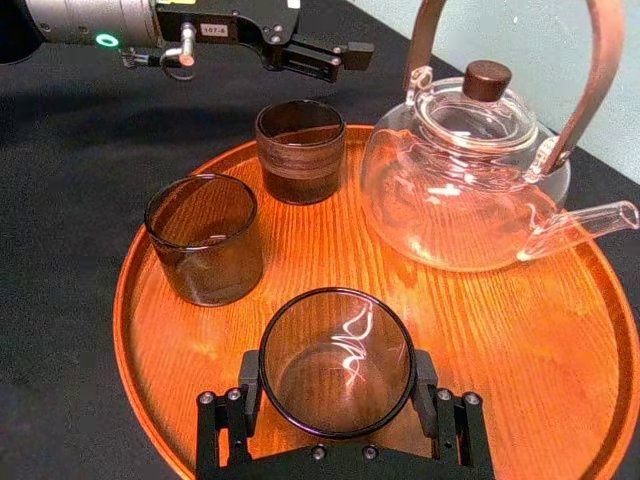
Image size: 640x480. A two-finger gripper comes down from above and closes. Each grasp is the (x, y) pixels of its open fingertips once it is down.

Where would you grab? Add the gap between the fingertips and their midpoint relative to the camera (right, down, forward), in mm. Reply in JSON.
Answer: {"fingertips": [[140, 259], [276, 224]], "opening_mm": 88, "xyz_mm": [-72, -3, 254]}

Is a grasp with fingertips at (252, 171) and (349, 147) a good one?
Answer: Yes

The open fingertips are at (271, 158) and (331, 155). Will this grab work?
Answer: No

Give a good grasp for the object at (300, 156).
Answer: [[246, 155], [355, 153]]

